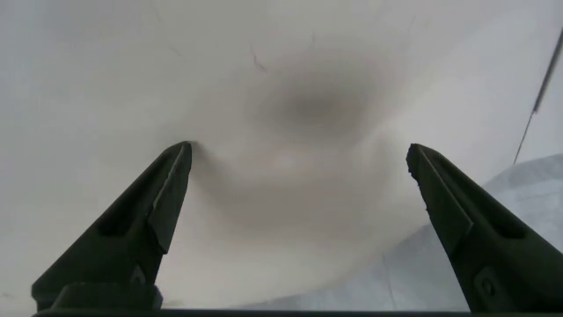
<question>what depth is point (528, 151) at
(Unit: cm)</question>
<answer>About 40.0 cm from the camera.</answer>
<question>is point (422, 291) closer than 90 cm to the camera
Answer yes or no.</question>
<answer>Yes.</answer>
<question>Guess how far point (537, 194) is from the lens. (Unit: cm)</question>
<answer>53.0 cm from the camera.</answer>
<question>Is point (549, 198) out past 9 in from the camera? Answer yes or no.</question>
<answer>Yes.</answer>
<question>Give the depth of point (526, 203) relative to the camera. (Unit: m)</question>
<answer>Estimated at 0.537 m.</answer>
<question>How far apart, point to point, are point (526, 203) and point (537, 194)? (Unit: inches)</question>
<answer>Close to 1.0 in.</answer>
